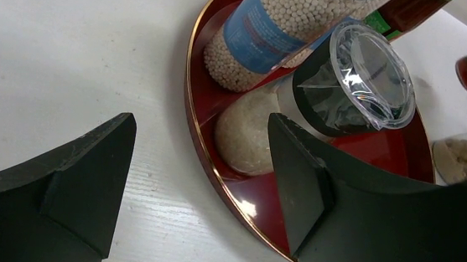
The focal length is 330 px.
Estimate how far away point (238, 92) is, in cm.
29.5
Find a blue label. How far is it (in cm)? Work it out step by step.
Location: (255, 41)
Endpoints: (236, 8), (278, 62)
Span in the image = sqrt((278 - 236)**2 + (62 - 8)**2) = 68 px
True span ~ 5.1 cm
Depth = focal length * true span / span in the image = 330 * 5.1 / 68 = 24.7 cm
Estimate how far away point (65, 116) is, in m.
0.219
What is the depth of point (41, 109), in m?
0.213
